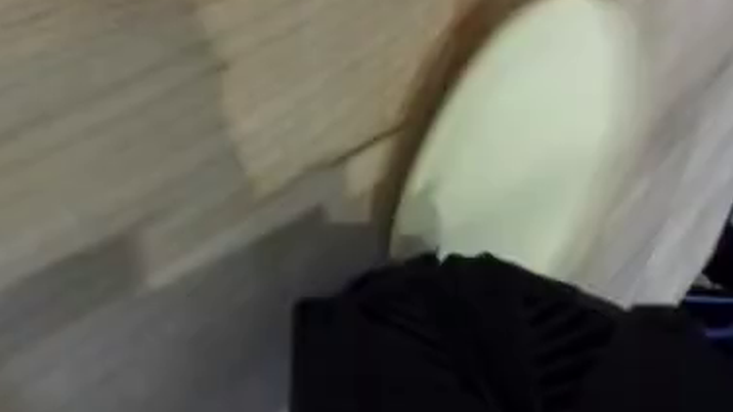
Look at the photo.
Say the depth of the spot at (702, 256). Reply in plain English.
Answer: It's roughly 84.6 centimetres from the lens.
I want to know how far the spot at (65, 90) is from the camera. Reply in plain English.
Answer: Depth: 10.1 centimetres.
Need to know if the spot at (147, 241) is further from the camera than the spot at (337, 266). Yes or no?
Answer: No.
what is distance of the spot at (716, 284) to the camera
Reply in plain English.
Answer: 149.6 centimetres.
If I'm looking through this camera, how far away is the spot at (415, 24)? Reply in plain English.
Answer: Roughly 17.5 centimetres.
Compute the depth of the spot at (384, 92) in camera coordinates. Reply in plain English.
Answer: Roughly 17.4 centimetres.
